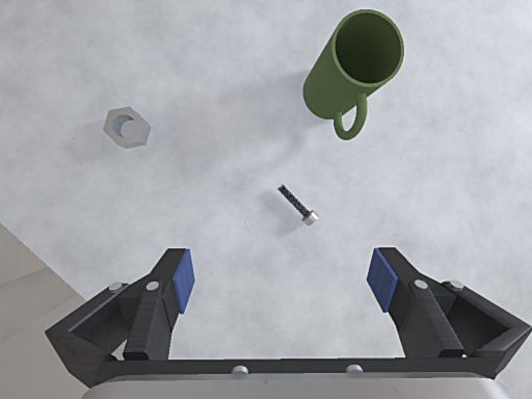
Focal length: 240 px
Figure out whether the bolt at pixel x=299, y=206 lies left or right of the hand. Answer in a sentence.
Measured against the claw, the bolt at pixel x=299, y=206 lies right.
What's the camera's distance to the point at x=425, y=212? Roughly is fine. Answer in a sentence.
The depth of the point at x=425, y=212 is 33 cm.
Does the mug at pixel x=362, y=59 appear on the left or right relative to the tool tip? Answer in a sentence.
For alignment with the mug at pixel x=362, y=59, the direction of travel is right.
Report the distance the point at x=373, y=336 lies ahead of the fingertips along the gripper's heading. Roughly is fine. Answer in a sentence.
The gripper's remaining advance to be level with the point at x=373, y=336 is 11 cm.
